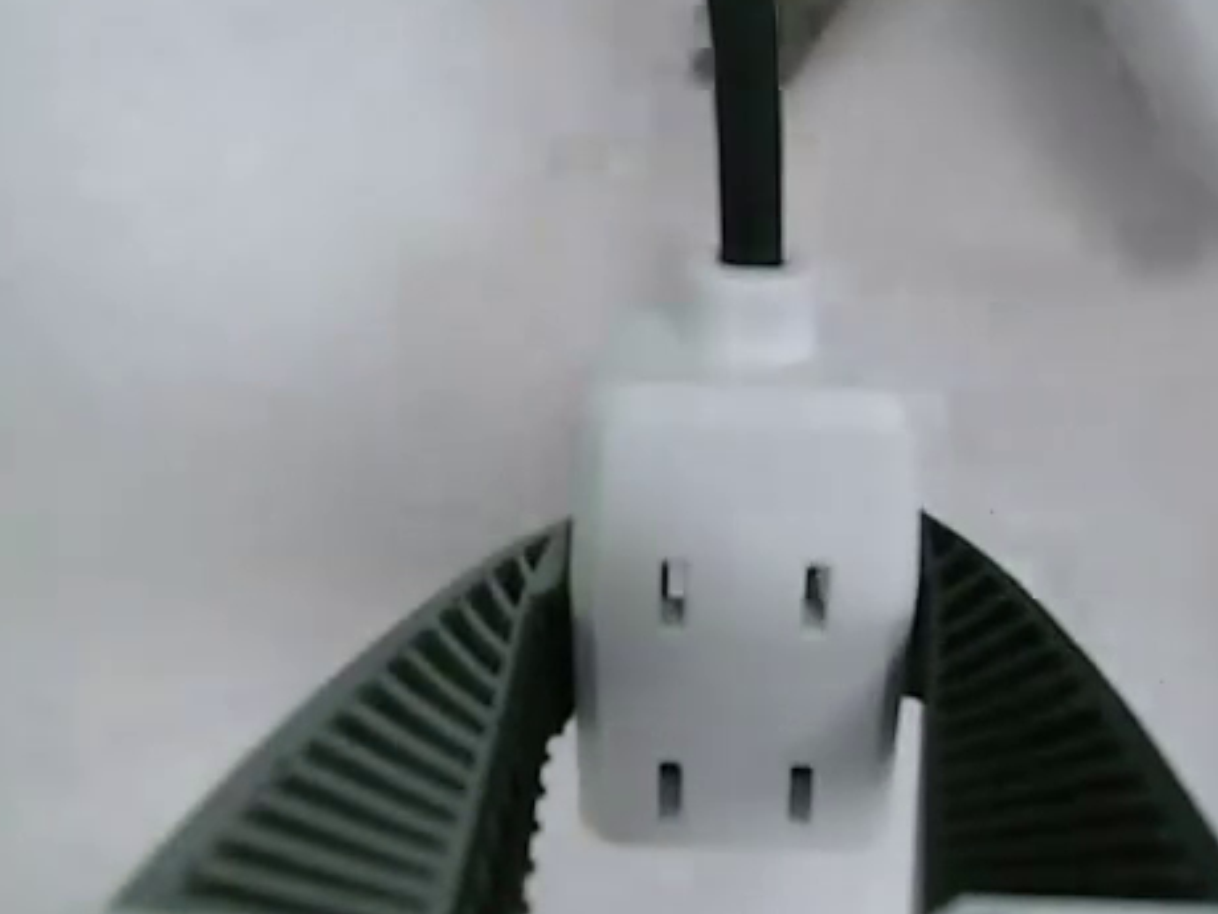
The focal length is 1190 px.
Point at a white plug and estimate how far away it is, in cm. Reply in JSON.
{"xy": [742, 549], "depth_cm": 10.3}
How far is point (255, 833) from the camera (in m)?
0.081
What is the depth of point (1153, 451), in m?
0.142
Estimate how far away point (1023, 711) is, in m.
0.094
